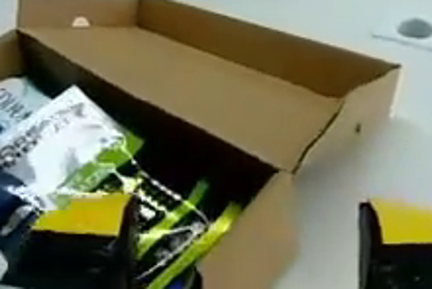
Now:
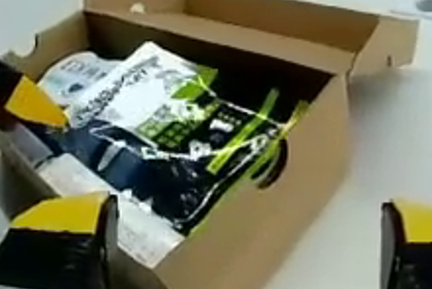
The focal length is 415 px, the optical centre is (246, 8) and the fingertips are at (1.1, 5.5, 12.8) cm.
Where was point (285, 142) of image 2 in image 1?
[200, 274]
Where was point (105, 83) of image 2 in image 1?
[24, 128]
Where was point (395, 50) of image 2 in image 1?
[366, 116]
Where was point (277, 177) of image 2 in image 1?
out of view
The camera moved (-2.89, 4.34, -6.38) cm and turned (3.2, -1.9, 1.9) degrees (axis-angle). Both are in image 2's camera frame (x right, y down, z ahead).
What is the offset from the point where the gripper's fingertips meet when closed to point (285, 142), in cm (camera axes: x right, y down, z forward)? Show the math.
In image 1: (200, 274)
Lens distortion: too large to triangulate
Depth ≈ 19.4 cm
Right of the camera ≈ 1.9 cm
Down from the camera ≈ 6.5 cm
From the fingertips = (right, down, depth) - fingertips = (1.9, 6.5, 19.4) - (1.1, 5.5, 12.8) = (0.8, 1.0, 6.6) cm
Between the fingers? no
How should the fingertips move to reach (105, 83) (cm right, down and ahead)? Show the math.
In image 1: (24, 128)
Lens distortion: too large to triangulate
Depth ≈ 31.1 cm
Right of the camera ≈ -11.2 cm
Down from the camera ≈ 5.9 cm
From the fingertips = (right, down, depth) - fingertips = (-11.2, 5.9, 31.1) - (1.1, 5.5, 12.8) = (-12.3, 0.4, 18.3) cm
Between the fingers? no
